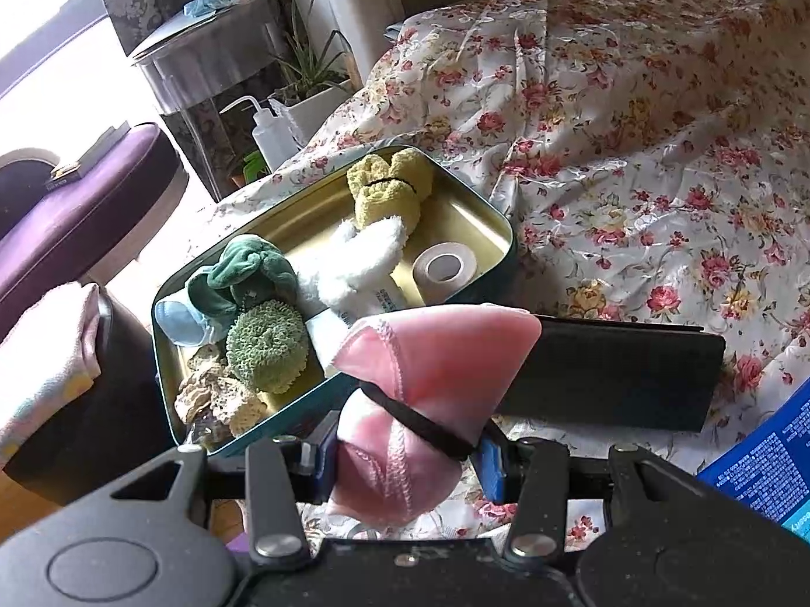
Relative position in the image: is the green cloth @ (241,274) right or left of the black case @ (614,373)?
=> left
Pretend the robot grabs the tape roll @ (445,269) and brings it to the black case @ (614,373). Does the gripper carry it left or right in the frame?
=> right
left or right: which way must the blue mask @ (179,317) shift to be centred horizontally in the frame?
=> right
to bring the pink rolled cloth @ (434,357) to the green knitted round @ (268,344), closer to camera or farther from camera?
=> farther
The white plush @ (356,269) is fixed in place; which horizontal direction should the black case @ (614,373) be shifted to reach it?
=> left
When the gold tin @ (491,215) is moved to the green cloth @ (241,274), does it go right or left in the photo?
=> left
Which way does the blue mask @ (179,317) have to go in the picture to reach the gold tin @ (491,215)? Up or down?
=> up
